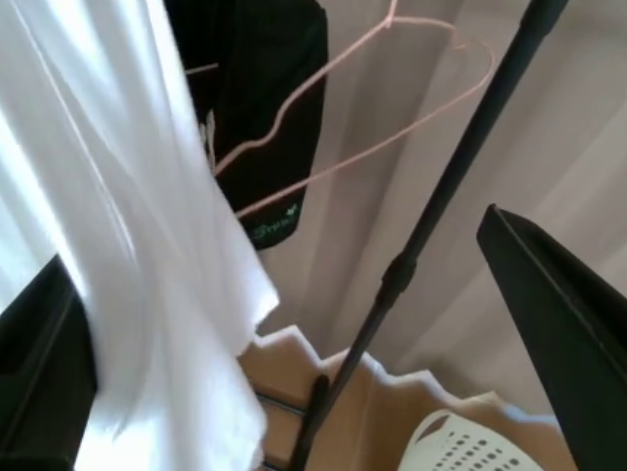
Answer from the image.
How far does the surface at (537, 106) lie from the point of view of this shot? roughly 70.0cm
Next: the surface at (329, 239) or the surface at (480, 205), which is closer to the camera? the surface at (480, 205)
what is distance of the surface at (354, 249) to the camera roughly 100.3cm
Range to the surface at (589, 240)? roughly 83.9cm
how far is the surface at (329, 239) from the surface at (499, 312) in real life roughly 39.7cm
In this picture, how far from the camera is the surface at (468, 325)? roughly 112.4cm
